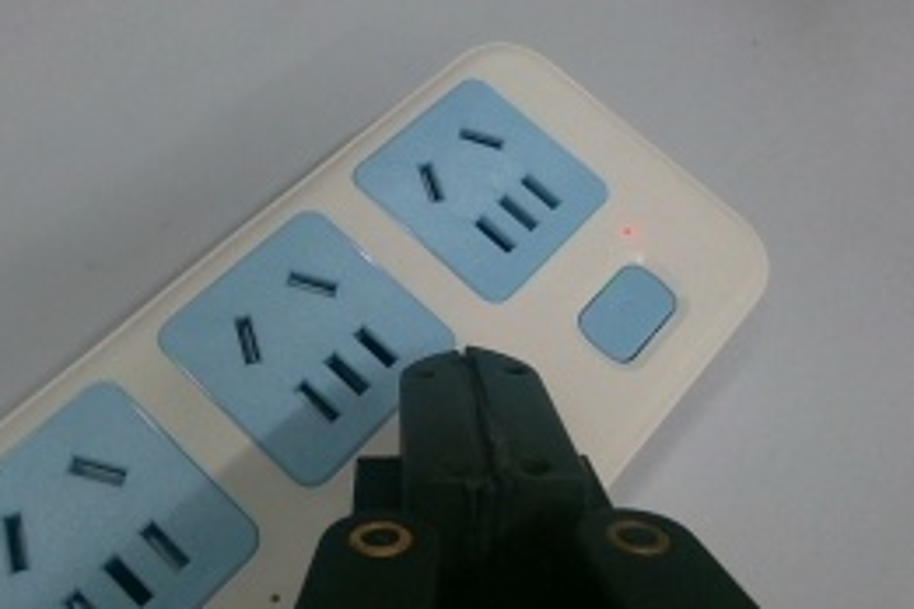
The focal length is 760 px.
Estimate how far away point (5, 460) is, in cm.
10.4
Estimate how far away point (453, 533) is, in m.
0.079
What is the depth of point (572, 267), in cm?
12.7
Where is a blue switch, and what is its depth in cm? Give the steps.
Position in the image: (625, 313)
Edges: (604, 288), (653, 338)
Size in pixels = sqrt((653 - 604)**2 + (338 - 288)**2) = 70 px
Actual size ~ 1.1 cm
Distance from the camera = focal length * actual size / size in pixels = 760 * 1.1 / 70 = 11.9 cm
